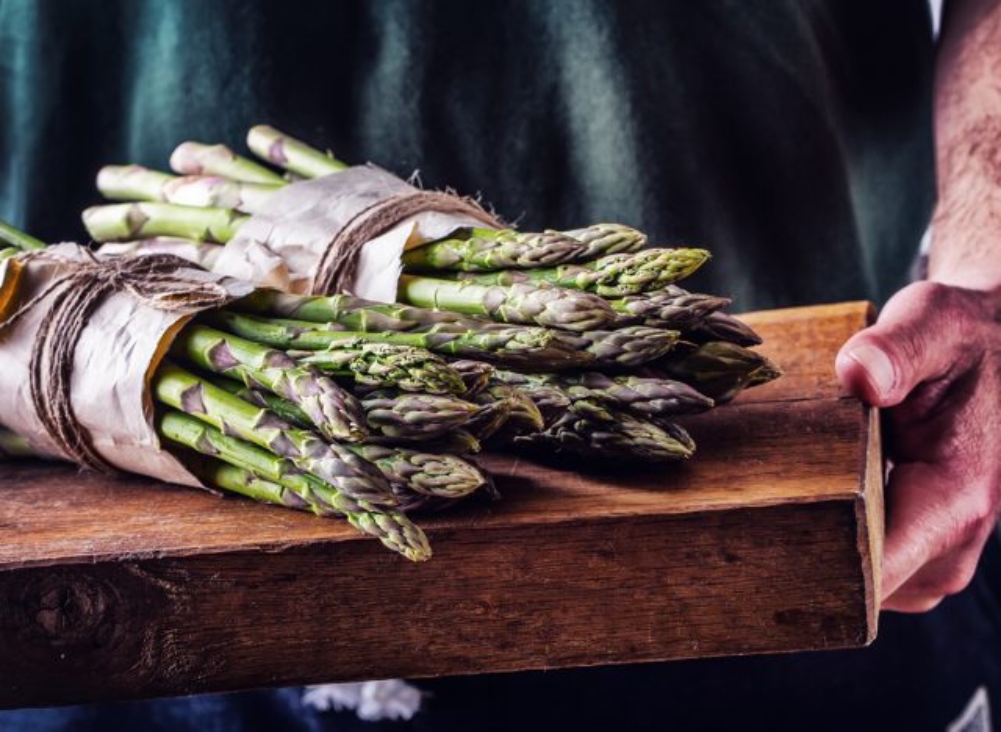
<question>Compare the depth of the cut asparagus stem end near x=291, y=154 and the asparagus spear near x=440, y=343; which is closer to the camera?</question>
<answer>asparagus spear</answer>
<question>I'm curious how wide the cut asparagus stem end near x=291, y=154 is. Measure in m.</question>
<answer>0.011</answer>
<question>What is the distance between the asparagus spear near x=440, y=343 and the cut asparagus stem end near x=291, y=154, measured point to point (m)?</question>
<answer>0.189</answer>
